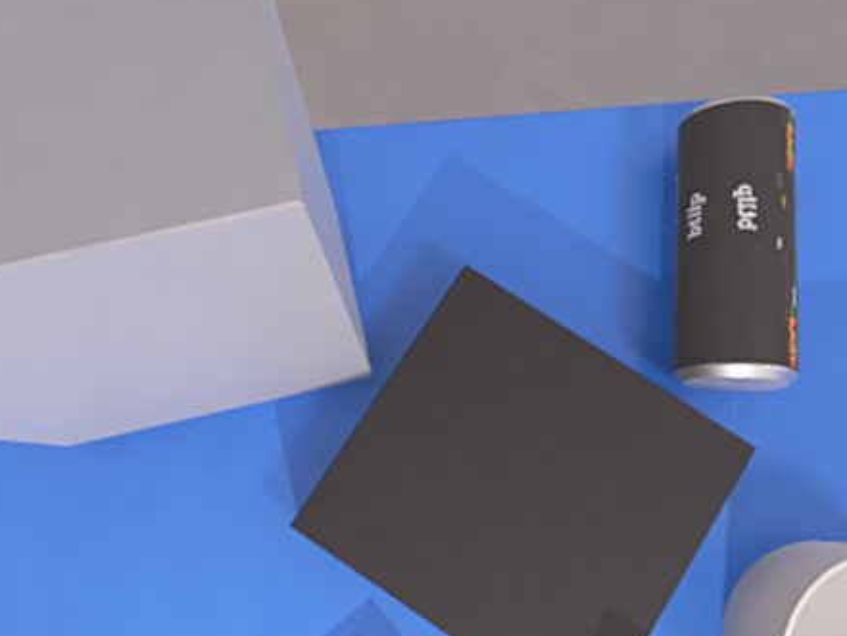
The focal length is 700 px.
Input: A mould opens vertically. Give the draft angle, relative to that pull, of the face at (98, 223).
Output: about 90 degrees
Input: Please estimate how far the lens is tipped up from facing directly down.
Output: about 13 degrees
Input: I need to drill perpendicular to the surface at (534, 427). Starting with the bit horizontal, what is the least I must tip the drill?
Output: about 90 degrees
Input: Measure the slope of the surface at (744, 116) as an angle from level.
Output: about 15 degrees
